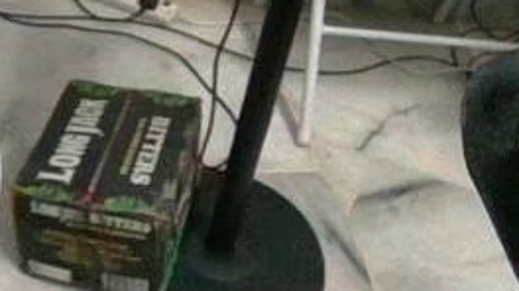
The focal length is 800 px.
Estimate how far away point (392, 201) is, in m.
1.19
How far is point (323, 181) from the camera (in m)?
1.19
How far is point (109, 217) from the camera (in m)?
0.90
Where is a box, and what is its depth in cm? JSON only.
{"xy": [103, 189], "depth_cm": 92.0}
